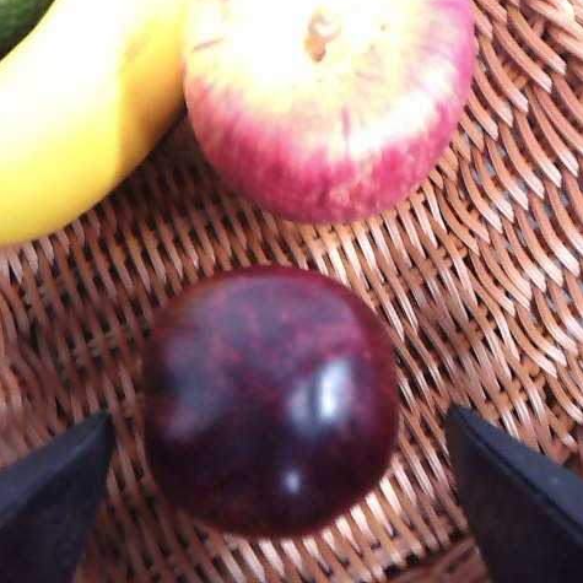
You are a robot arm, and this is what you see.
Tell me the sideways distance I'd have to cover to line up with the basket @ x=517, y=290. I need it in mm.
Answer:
right by 67 mm
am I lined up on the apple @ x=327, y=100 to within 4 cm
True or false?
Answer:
false
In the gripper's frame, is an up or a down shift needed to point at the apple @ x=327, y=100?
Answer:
up
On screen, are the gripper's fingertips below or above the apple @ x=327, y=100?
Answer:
below
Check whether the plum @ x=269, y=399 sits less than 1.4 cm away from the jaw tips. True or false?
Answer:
false
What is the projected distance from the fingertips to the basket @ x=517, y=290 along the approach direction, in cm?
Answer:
4.6 cm
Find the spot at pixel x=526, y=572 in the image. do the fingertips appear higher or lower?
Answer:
higher
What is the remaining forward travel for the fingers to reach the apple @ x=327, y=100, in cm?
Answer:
1.6 cm
